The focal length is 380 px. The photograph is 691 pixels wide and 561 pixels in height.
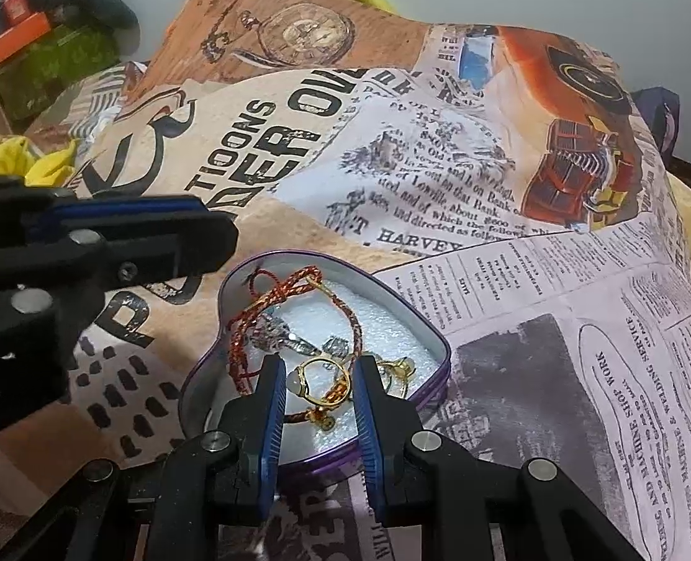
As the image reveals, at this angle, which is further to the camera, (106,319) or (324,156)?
(324,156)

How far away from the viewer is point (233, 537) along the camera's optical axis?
0.384 ft

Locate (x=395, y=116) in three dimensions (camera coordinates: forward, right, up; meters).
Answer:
(0.259, 0.037, 0.118)

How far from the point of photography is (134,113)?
430mm

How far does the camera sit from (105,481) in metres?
0.059

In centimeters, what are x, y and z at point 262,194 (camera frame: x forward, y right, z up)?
(20.6, -4.6, 4.8)

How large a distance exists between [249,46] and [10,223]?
0.448 metres

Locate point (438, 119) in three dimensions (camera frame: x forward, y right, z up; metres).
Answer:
(0.266, 0.072, 0.121)

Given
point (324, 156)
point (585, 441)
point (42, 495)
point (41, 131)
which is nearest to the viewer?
point (42, 495)

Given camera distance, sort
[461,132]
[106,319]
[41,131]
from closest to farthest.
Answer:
[106,319], [461,132], [41,131]

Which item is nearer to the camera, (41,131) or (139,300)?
(139,300)

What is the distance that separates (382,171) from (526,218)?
0.101 m

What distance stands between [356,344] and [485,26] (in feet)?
2.318

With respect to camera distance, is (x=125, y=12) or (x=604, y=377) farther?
(x=125, y=12)

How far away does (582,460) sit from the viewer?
127mm

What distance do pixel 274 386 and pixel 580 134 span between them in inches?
16.42

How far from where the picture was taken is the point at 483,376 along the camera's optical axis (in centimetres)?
15.9

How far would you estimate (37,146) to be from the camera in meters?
0.696

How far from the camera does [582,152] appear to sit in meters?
0.298

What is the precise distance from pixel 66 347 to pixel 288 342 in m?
0.107

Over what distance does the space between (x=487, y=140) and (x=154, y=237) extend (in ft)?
0.864

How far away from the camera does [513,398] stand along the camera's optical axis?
0.150 metres

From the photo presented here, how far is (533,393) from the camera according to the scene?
0.150 meters
